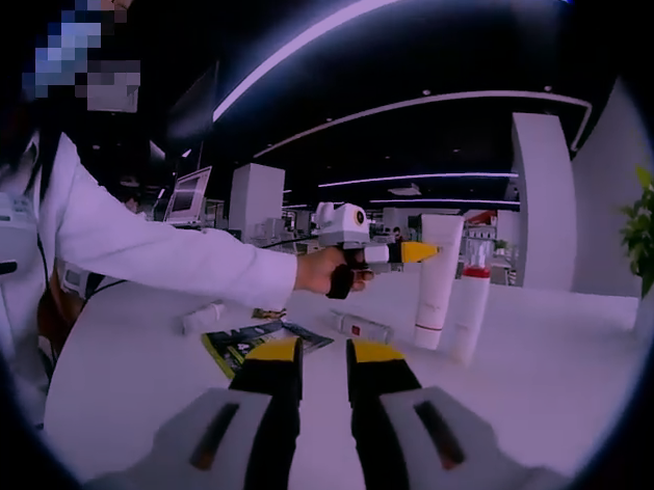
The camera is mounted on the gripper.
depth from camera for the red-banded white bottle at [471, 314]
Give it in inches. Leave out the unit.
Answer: 8.9
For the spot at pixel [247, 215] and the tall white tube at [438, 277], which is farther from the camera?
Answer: spot at pixel [247, 215]
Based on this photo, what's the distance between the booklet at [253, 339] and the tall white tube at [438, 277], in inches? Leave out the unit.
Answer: 10.5
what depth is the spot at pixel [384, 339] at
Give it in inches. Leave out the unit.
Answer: 11.3
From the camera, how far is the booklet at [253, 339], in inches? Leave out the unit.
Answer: 10.9
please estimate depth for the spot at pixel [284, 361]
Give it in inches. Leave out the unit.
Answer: 3.4
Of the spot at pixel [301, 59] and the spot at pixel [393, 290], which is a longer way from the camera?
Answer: spot at pixel [301, 59]
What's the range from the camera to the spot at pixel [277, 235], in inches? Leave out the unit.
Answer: 162.7
